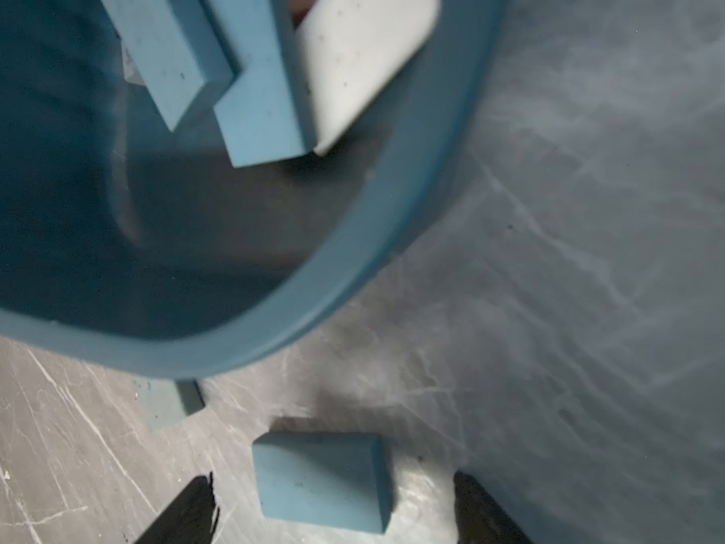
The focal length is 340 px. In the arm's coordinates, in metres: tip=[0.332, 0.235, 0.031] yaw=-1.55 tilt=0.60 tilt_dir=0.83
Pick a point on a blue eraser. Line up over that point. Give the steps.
Blue eraser: at (322, 480)
Spot straight below the gripper: (348, 479)
Gap right in the picture ≈ -0.009 m
Gap up in the picture ≈ -0.003 m
Picture right, in the arm's axes = (cos(yaw), sin(yaw)) = (cos(-1.55), sin(-1.55)) = (0.021, -1.000)
Picture up, in the arm's axes = (-sin(yaw), cos(yaw)) = (1.000, 0.021)
Move = gap right × picture right + gap up × picture up = -0.009 × (0.021, -1.000) + (-0.003) × (1.000, 0.021) = (-0.003, 0.009) m
New position = tip + move = (0.332, 0.235) + (-0.003, 0.009) = (0.329, 0.244) m
Length of the move = √((-0.003)² + 0.009²) = 0.009 m
Lined up to begin with (within 0.02 m)? 0.009 < 0.02, so yes
